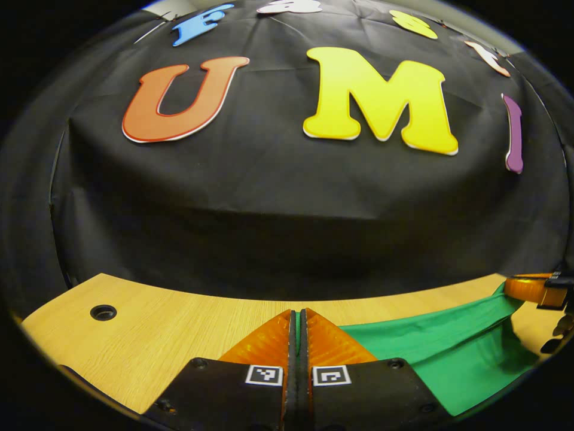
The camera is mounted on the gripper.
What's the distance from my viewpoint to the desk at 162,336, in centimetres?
about 18.0 cm
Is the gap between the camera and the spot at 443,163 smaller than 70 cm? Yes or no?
yes
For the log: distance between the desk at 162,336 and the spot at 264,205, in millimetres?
about 295 mm
